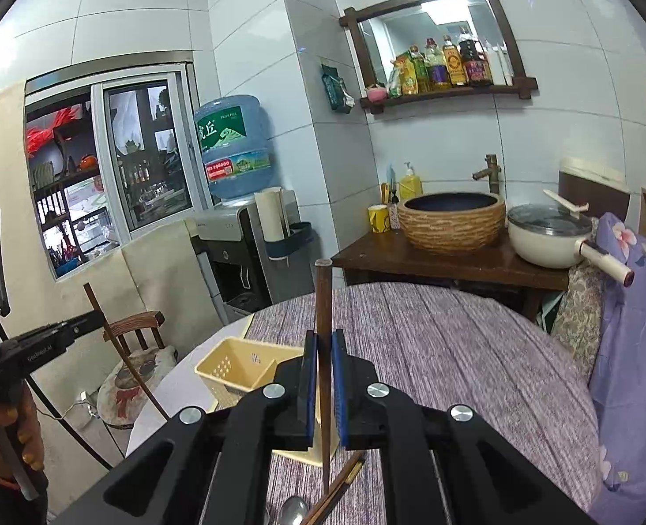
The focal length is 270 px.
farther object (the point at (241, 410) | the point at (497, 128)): The point at (497, 128).
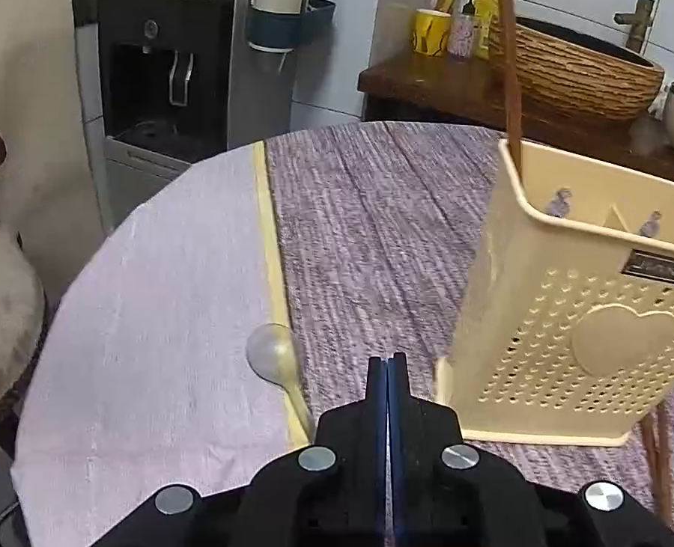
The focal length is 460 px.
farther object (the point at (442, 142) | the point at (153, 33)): The point at (153, 33).
